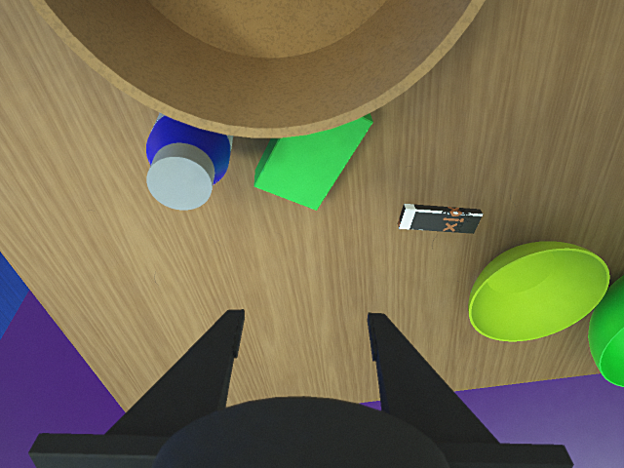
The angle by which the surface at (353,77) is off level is 89°.
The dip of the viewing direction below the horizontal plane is 50°.
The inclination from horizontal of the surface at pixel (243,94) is 89°.
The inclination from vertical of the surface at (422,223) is 90°.
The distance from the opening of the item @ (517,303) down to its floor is 3 centimetres.
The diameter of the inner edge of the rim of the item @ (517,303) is 11 centimetres.
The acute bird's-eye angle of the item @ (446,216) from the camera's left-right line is 8°.
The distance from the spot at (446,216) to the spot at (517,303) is 13 centimetres.
